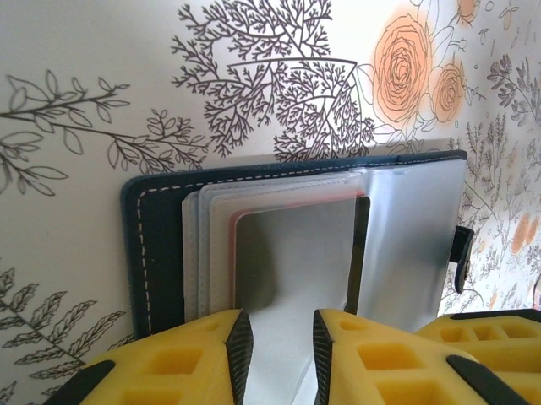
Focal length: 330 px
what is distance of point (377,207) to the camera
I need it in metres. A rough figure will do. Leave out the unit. 0.12
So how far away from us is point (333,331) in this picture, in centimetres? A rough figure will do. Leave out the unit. 7
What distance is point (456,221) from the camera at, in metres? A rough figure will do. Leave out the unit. 0.17
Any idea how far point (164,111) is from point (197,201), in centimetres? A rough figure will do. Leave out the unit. 2
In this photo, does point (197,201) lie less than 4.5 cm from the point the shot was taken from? no
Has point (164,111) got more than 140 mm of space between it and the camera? no
